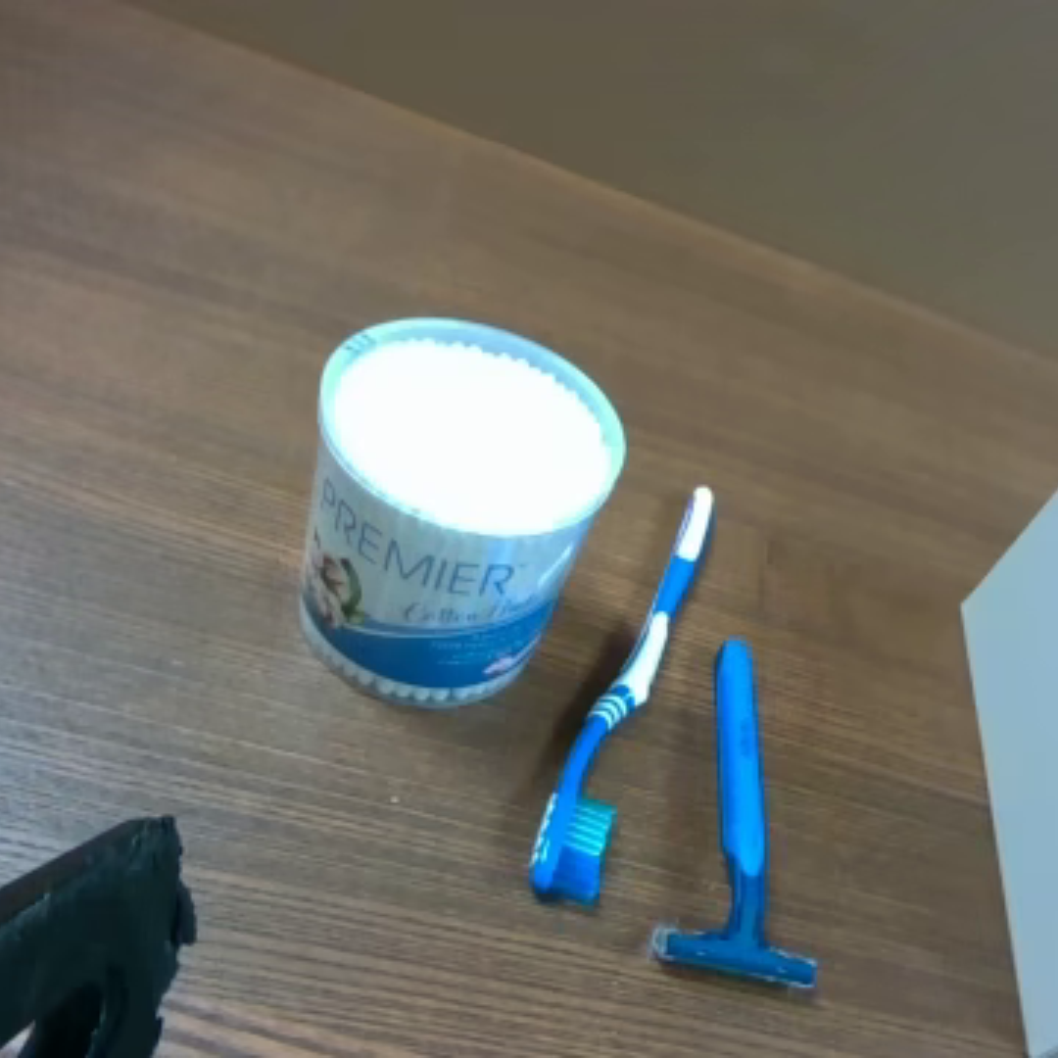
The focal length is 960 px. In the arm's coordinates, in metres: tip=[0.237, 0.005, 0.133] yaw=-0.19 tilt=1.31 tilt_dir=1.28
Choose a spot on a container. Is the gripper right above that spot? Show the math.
Container: at (427, 589)
Going straight down, the gripper lands: below the picture
Offset right in the picture ≈ -0.025 m
Offset up in the picture ≈ 0.118 m
Picture right, in the arm's axes = (cos(yaw), sin(yaw)) = (cos(-0.19), sin(-0.19)) = (0.982, -0.189)
Picture up, in the arm's axes = (-sin(yaw), cos(yaw)) = (0.189, 0.982)
Move = offset right × picture right + offset up × picture up = -0.025 × (0.982, -0.189) + 0.118 × (0.189, 0.982) = (-0.002, 0.121) m
New position = tip + move = (0.237, 0.005) + (-0.002, 0.121) = (0.235, 0.126) m
Length of the move = √((-0.002)² + 0.121²) = 0.121 m
Lined up (within 0.02 m)? 0.121 ≥ 0.02, so no
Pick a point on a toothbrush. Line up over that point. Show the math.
Toothbrush: at (577, 821)
Going straight down, the gripper lands: below the picture
Offset right in the picture ≈ 0.029 m
Offset up in the picture ≈ 0.089 m
Picture right, in the arm's axes = (cos(yaw), sin(yaw)) = (cos(-0.19), sin(-0.19)) = (0.982, -0.189)
Picture up, in the arm's axes = (-sin(yaw), cos(yaw)) = (0.189, 0.982)
Move = offset right × picture right + offset up × picture up = 0.029 × (0.982, -0.189) + 0.089 × (0.189, 0.982) = (0.045, 0.082) m
New position = tip + move = (0.237, 0.005) + (0.045, 0.082) = (0.282, 0.087) m
Length of the move = √(0.045² + 0.082²) = 0.094 m
Already lined up (within 0.02 m)? 0.094 ≥ 0.02, so no
